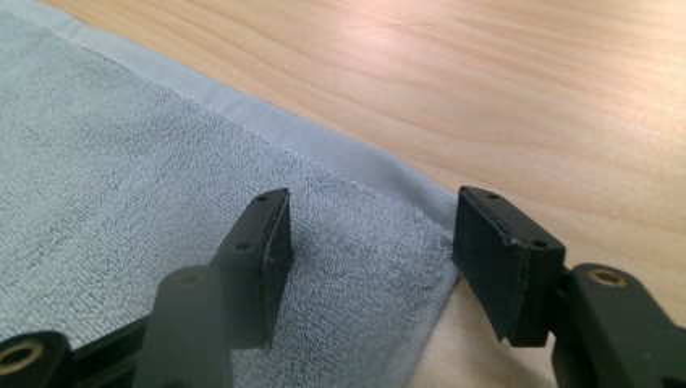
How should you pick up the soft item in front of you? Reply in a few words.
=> Pinch its corner and lift gently.
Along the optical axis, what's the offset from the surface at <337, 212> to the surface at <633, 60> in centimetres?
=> By about 3.5 centimetres.
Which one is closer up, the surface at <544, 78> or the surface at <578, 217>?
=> The surface at <578, 217> is in front.
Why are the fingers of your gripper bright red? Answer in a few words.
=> They aren't red; they're black.
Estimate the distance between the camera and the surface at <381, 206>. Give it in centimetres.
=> Roughly 10.4 centimetres from the viewpoint.
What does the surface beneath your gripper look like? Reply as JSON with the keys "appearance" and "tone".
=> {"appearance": "wood grain", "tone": "light"}
